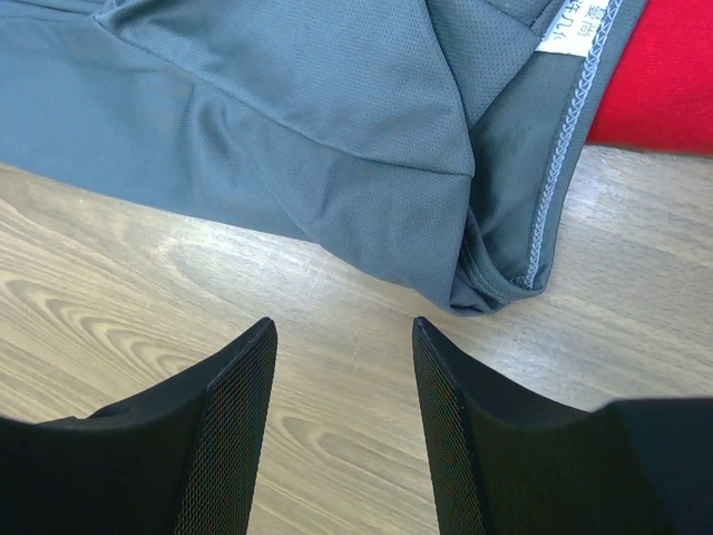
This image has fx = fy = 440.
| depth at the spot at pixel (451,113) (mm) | 158 |
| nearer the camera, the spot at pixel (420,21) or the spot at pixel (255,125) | spot at pixel (420,21) |
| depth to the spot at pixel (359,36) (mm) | 170 |
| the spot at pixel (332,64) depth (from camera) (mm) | 177 |
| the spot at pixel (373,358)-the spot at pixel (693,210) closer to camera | spot at pixel (693,210) |
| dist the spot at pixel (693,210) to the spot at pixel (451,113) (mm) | 108 |
